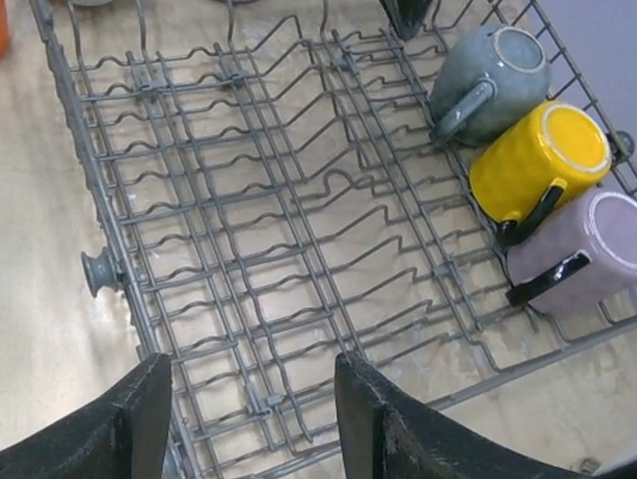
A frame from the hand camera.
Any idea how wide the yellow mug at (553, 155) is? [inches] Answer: 3.1 inches
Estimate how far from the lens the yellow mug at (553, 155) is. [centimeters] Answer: 44.7 centimeters
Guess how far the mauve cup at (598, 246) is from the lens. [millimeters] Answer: 421 millimeters
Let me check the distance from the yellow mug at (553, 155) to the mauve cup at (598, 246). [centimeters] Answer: 8.4 centimeters
